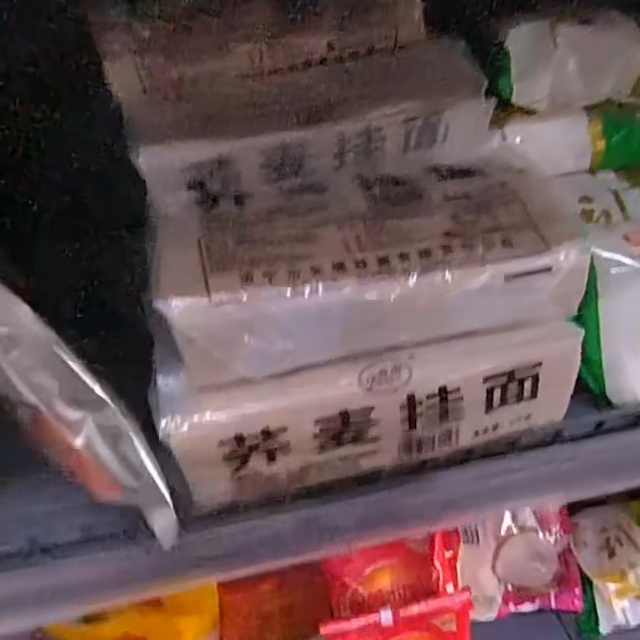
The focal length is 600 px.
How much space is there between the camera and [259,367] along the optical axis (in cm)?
31.5

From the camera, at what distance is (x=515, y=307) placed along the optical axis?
0.34 metres

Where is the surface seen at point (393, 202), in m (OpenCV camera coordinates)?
(0.044, -0.070, 0.360)

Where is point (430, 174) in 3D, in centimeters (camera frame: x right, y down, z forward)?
(7.1, -9.3, 38.6)

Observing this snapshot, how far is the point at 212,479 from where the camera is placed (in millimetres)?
337

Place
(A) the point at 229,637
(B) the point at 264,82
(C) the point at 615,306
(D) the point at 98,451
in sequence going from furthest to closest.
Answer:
(A) the point at 229,637 → (B) the point at 264,82 → (C) the point at 615,306 → (D) the point at 98,451

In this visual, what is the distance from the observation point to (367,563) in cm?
61.0

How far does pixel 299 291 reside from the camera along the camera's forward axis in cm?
31.2

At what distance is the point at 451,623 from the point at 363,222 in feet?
1.36

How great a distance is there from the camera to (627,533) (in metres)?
0.71

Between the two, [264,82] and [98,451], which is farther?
[264,82]

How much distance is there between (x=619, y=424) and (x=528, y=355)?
11.5 cm

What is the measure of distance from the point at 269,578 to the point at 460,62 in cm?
55.8

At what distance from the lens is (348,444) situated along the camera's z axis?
34.2 cm

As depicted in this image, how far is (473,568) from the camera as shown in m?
0.74

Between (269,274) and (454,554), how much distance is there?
48.9 cm

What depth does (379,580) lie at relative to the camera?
60.8cm

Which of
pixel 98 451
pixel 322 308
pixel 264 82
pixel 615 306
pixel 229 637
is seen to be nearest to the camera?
pixel 98 451

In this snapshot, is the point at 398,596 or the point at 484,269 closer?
the point at 484,269

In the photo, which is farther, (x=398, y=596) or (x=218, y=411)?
(x=398, y=596)

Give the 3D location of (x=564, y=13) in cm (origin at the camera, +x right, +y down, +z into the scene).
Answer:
(18.0, -22.5, 44.3)

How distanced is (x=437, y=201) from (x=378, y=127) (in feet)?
0.26

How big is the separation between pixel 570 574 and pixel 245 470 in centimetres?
55.5
